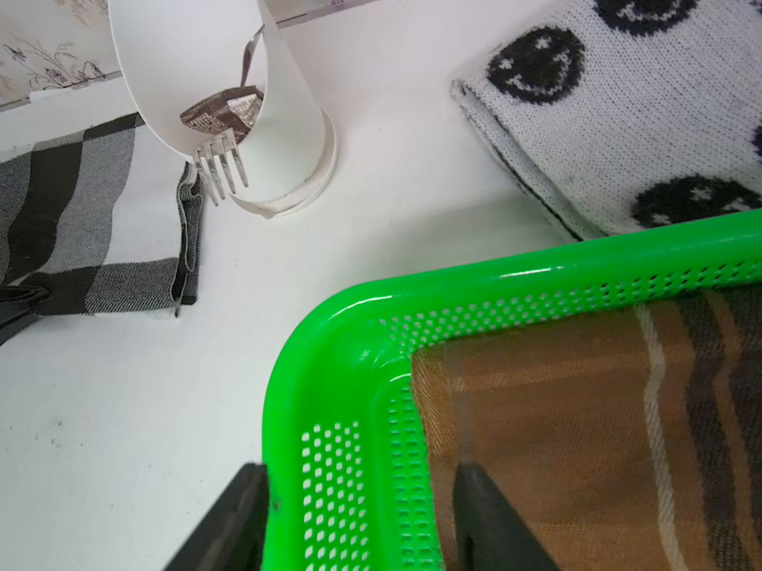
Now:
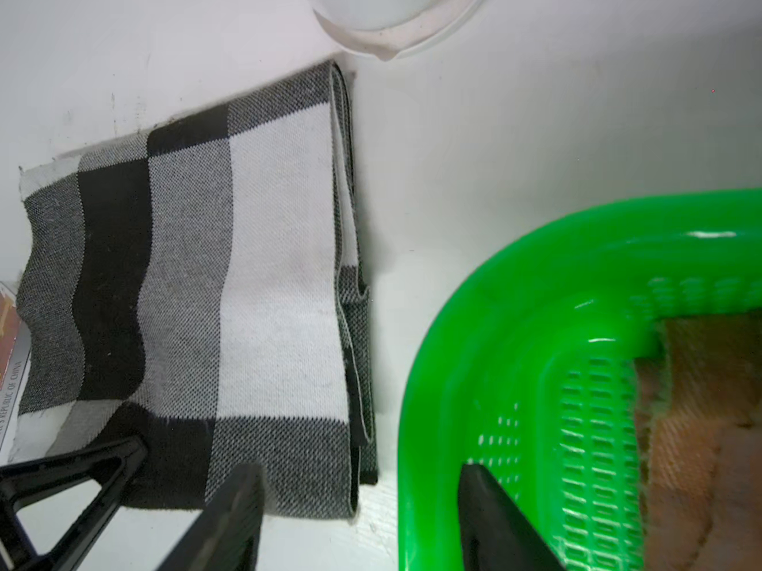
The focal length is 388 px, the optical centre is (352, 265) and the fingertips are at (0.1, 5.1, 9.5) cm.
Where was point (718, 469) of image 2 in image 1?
[457, 435]
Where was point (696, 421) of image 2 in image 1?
[438, 406]
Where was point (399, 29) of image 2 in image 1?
[276, 201]
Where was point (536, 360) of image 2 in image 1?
[365, 390]
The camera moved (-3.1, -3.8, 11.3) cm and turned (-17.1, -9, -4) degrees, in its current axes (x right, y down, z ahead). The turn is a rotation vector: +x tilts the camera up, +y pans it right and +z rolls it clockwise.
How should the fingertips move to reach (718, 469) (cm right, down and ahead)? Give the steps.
Match in image 1: (457, 435)
Lens distortion: small
Without the rotation = (457, 435) rotated by (17.1, 9, 4) degrees = (506, 323)
Shift in x = 506 - 718 = -212 px
Pixels from centre = 506 - 352 = 154 px
Depth = (focal length * move right - pixels from centre * move ahead) / shift = (388 * (-3.1) - 154 * 11.3) / (-212) = (-1202.8 - 1740.2) / (-212) = -2943 / (-212) = 13.9 cm
Right of the camera ≈ 13.2 cm
Down from the camera ≈ 6.9 cm
From the fingertips = (right, down, depth) - fingertips = (13.2, 6.9, 13.9) - (0.1, 5.1, 9.5) = (13.1, 1.8, 4.4) cm
Is that point where the fingertips would close? no
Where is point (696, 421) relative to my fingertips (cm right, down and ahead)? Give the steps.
Match in image 1: (438, 406)
Lens distortion: small
Without the rotation = (438, 406) rotated by (17.1, 9, 4) degrees = (491, 295)
Shift in x = 491 - 696 = -205 px
Pixels from centre = 491 - 352 = 139 px
Depth = (focal length * move right - pixels from centre * move ahead) / shift = (388 * (-3.1) - 139 * 11.3) / (-205) = (-1202.8 - 1570.7) / (-205) = -2773.5 / (-205) = 13.5 cm
Right of the camera ≈ 12.0 cm
Down from the camera ≈ 5.1 cm
From the fingertips = (right, down, depth) - fingertips = (12.0, 5.1, 13.5) - (0.1, 5.1, 9.5) = (11.9, 0.0, 4.0) cm
Is that point where the fingertips would close? no
